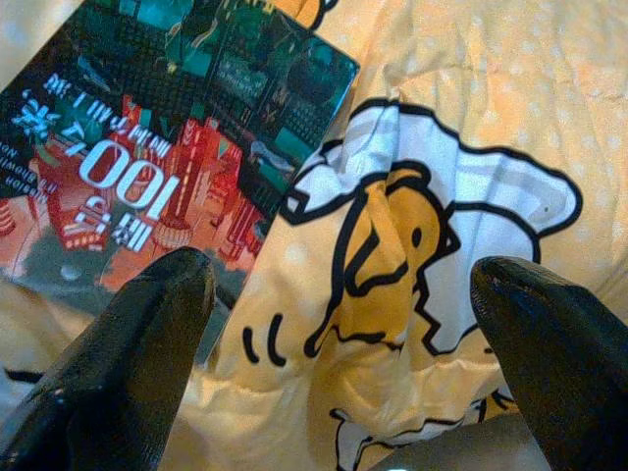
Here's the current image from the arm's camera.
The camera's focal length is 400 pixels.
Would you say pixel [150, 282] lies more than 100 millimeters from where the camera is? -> no
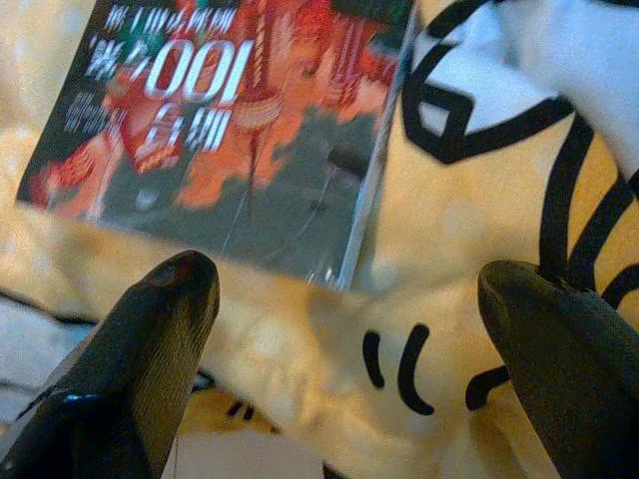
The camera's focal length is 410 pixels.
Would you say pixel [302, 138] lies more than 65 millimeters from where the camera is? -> yes
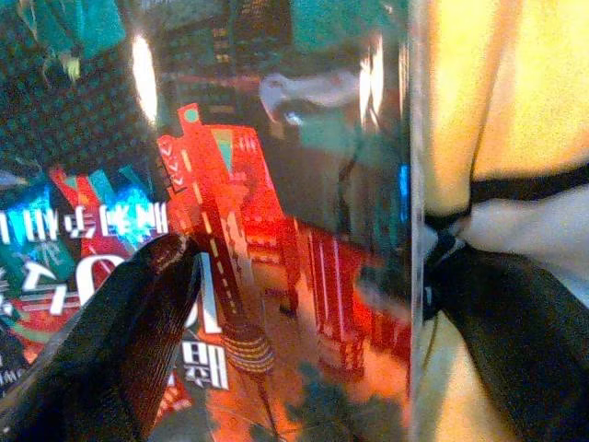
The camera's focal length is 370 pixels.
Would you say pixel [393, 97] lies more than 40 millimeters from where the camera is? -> yes
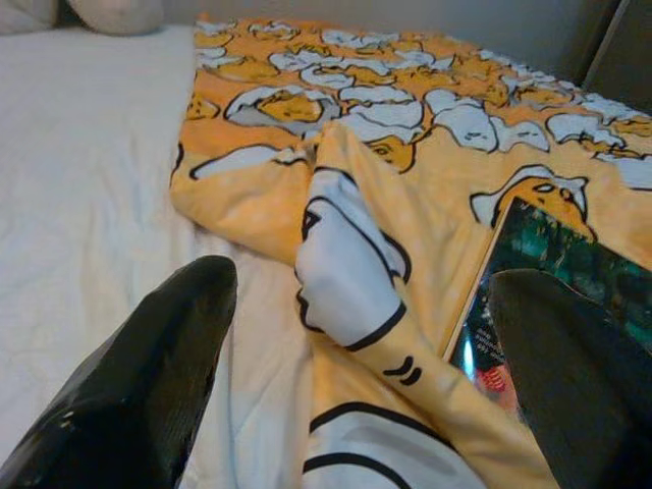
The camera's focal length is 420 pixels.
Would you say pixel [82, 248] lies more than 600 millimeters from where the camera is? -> no
